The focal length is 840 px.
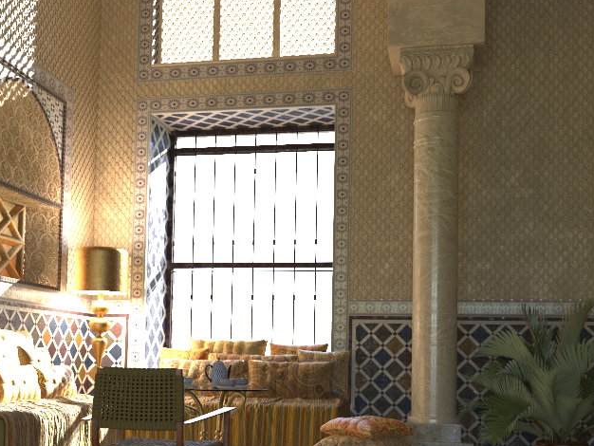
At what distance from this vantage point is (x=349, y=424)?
9.29 meters

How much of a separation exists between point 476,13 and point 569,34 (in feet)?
5.50

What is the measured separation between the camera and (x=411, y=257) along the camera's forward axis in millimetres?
11766

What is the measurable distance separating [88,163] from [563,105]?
268 inches

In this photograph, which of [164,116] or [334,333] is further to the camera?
[164,116]

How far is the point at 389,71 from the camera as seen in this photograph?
12280 millimetres

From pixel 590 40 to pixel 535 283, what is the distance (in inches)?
133

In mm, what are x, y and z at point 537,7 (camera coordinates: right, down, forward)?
(3293, -2932, 12047)

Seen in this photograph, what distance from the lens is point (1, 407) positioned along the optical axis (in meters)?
8.00

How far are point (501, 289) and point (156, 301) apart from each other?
5.15 meters

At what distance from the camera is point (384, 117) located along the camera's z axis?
1218cm

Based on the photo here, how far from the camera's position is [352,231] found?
11990 millimetres

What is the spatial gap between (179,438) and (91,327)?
6431mm

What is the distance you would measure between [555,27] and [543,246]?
118 inches

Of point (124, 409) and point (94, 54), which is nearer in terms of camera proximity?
point (124, 409)

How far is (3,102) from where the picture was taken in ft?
33.7

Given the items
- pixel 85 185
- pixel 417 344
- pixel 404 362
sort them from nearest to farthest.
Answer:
pixel 417 344 → pixel 404 362 → pixel 85 185

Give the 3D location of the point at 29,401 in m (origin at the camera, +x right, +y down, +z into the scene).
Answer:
(-2.85, 1.90, 8.74)

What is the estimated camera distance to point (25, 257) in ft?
36.5

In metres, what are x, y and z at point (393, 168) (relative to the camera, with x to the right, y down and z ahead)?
(1.35, -0.75, 12.03)

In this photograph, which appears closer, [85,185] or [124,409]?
[124,409]

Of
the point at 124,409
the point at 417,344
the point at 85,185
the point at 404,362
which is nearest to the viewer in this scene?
the point at 124,409

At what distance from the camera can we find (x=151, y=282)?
12.7 metres
